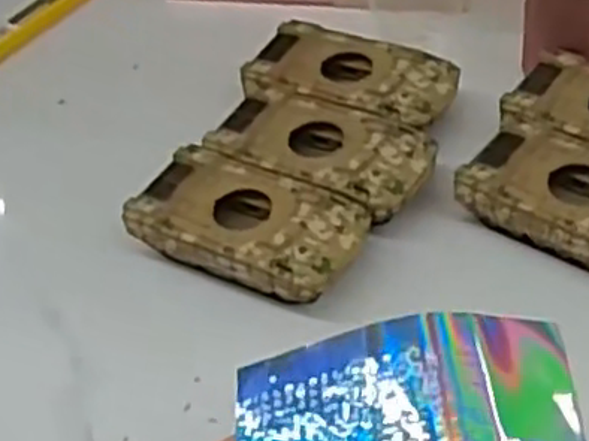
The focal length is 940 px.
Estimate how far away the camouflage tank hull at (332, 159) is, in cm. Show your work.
Edges: (239, 104), (421, 187)
True span ≈ 8.8 cm
Span in pixels = √((421 - 239)² + (187 - 104)²) = 200 px
Depth = focal length × true span / span in pixels = 940 × 8.8 / 200 = 41.4 cm
